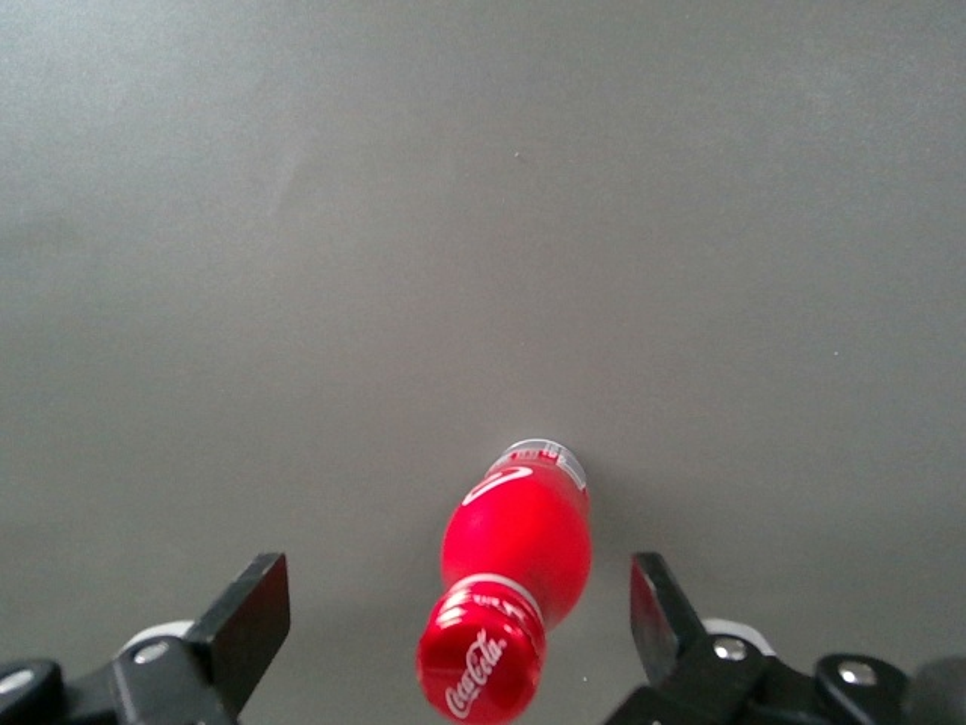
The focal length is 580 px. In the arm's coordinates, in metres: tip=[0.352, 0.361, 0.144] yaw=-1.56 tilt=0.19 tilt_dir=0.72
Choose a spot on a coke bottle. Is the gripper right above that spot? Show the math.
Coke bottle: pixel (506, 595)
Where the gripper would land: (453, 563)
Error right in the picture: about 0.017 m
Error up in the picture: about 0.002 m
Picture right, in the arm's axes = (cos(yaw), sin(yaw)) = (cos(-1.56), sin(-1.56)) = (0.011, -1.000)
Picture up, in the arm's axes = (-sin(yaw), cos(yaw)) = (1.000, 0.011)
Move = error right * picture right + error up * picture up = 0.017 * (0.011, -1.000) + 0.002 * (1.000, 0.011) = (0.002, -0.017) m
Goal = tip + move = (0.352, 0.361) + (0.002, -0.017) = (0.354, 0.344) m
Length of the move = sqrt(0.002^2 + (-0.017)^2) = 0.017 m
Lined up (within 0.02 m)? 0.017 < 0.02, so yes
